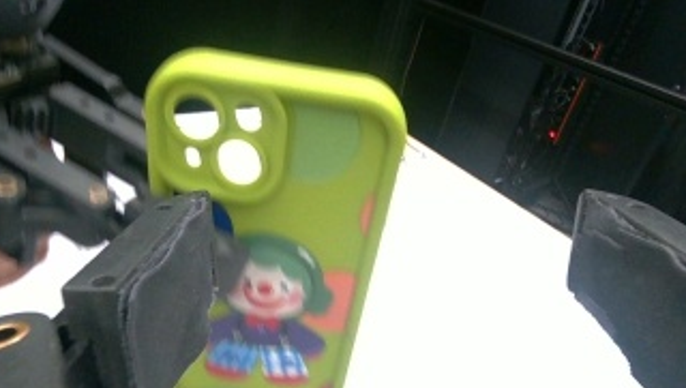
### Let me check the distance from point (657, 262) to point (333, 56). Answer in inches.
Straight line: 55.0 inches.

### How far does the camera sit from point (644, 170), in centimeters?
154.7 centimeters, roughly.

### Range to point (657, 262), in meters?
About 0.073 meters.

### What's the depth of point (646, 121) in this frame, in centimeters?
Looks like 152.7 centimeters.

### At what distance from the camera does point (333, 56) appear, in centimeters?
Close to 140.1 centimeters.

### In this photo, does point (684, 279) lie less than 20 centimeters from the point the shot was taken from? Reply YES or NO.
YES

